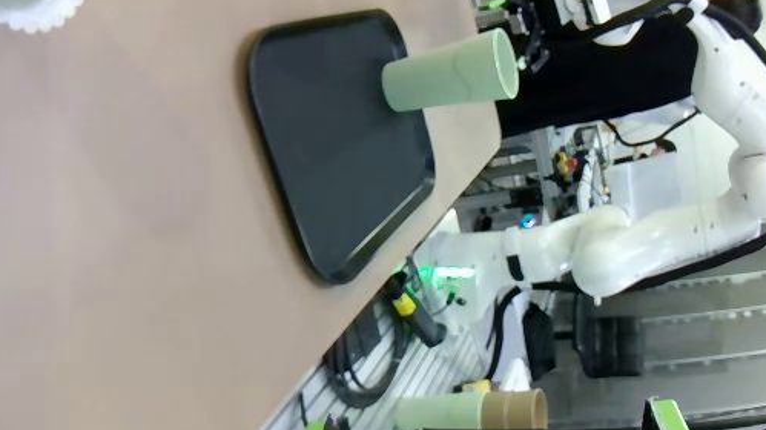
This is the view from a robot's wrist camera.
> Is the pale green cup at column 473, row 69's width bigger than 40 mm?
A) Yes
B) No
A
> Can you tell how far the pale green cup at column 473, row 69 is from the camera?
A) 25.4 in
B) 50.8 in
A
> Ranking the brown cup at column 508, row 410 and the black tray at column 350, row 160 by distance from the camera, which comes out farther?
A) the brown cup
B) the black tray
A
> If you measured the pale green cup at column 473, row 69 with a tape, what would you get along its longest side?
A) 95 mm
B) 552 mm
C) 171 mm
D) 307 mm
C
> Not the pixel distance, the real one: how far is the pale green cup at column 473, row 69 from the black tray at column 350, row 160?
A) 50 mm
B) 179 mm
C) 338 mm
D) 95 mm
B
